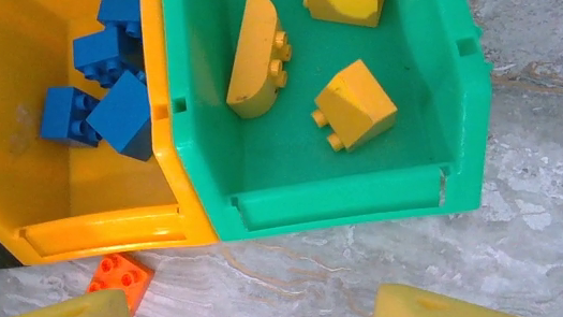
(1) If this photo were cropped to just its right half, would most of the yellow-orange container near 94,228 survive the crop? Format: JSON
Solution: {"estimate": "no"}
(2) Assuming grippers parked at each side edge of the image and the closer one picks things up, will the left gripper pick up the yellow-orange container near 94,228? Format: JSON
Solution: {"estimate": "yes"}
